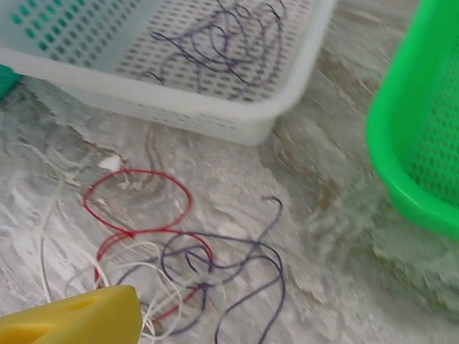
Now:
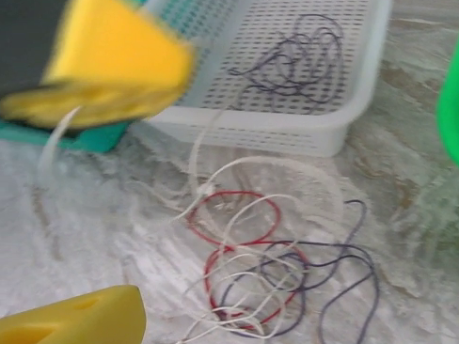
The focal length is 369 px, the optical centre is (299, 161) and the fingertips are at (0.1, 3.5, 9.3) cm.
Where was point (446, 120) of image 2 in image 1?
[375, 127]
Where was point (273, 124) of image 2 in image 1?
[195, 105]
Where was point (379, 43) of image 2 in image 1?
[320, 34]
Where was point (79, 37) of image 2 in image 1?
out of view
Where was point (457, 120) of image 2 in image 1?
[386, 130]
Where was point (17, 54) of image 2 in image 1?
out of view
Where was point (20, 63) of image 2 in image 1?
out of view
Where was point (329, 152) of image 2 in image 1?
[253, 141]
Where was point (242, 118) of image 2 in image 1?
[160, 93]
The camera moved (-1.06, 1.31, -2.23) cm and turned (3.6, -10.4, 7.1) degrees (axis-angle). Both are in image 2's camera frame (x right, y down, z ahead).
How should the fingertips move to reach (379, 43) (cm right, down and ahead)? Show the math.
Match in image 1: (320, 34)
Lens distortion: small
With the camera's turn undone = (320, 34) rotated by (-3.6, 10.4, -7.1) degrees = (373, 51)
Shift in y = 51 − 43 = 8 px, too small to triangulate
Estimated depth ≈ 29.5 cm
Right of the camera = (x − centre x) × depth / focal length = (379 − 299) × 29.5 / 369 = 6.4 cm
Down from the camera = (y − centre y) × depth / focal length = (43 − 161) × 29.5 / 369 = -9.4 cm
From the fingertips = (right, down, depth) − fingertips = (6.4, -9.4, 29.5) − (0.1, 3.5, 9.3) = (6.3, -12.9, 20.2) cm
Between the fingers? no
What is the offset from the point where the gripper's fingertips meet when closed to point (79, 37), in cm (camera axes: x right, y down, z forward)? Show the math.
Match in image 1: out of view, so can't triangulate
Estimated depth ≈ 10.7 cm
Right of the camera ≈ -6.5 cm
Down from the camera ≈ -3.7 cm
From the fingertips = (right, down, depth) − fingertips = (-6.5, -3.7, 10.7) − (0.1, 3.5, 9.3) = (-6.6, -7.2, 1.4) cm
Between the fingers? no
